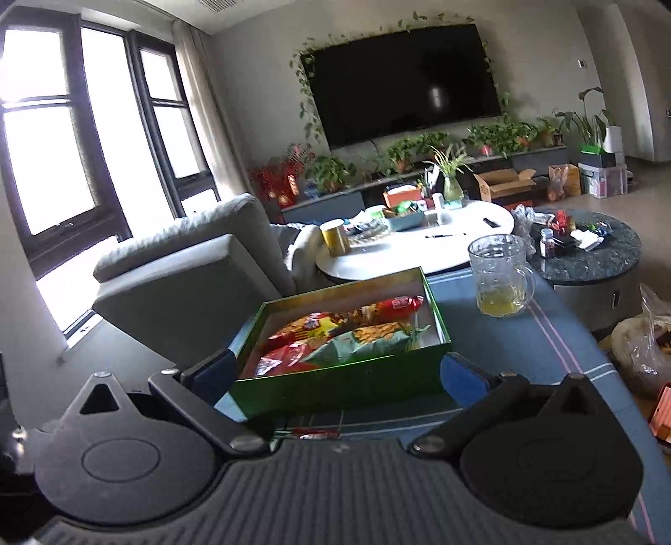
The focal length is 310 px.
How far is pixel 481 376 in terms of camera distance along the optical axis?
9.1 centimetres

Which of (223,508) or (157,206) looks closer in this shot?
(223,508)

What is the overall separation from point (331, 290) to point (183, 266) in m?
0.37

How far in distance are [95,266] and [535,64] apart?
3.46 m

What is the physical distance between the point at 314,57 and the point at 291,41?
28.6 cm

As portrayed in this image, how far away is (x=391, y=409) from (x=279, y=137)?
2.59m

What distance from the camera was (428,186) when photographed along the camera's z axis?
4.401ft

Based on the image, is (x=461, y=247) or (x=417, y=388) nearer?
(x=417, y=388)

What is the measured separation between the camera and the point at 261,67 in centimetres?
219.5

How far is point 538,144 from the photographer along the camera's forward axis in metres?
2.11

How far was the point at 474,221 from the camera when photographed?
3.407ft

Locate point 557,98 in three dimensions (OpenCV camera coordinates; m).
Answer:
(2.088, -1.723, 2.049)

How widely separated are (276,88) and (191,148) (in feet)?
2.92

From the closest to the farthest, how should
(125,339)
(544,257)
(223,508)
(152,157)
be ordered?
(223,508) → (544,257) → (125,339) → (152,157)

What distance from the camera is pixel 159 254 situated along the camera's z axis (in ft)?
2.32

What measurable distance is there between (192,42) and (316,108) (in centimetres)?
126.8

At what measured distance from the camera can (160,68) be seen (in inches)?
69.77

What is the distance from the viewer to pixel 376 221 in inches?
49.46

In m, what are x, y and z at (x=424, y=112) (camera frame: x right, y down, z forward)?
(0.715, -1.392, 2.268)

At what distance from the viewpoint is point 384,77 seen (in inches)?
85.17

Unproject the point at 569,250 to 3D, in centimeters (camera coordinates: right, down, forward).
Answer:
(74.5, -9.2, 80.1)

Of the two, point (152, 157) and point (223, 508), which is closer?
point (223, 508)

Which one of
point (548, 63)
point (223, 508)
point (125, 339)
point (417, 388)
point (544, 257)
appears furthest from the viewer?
point (548, 63)
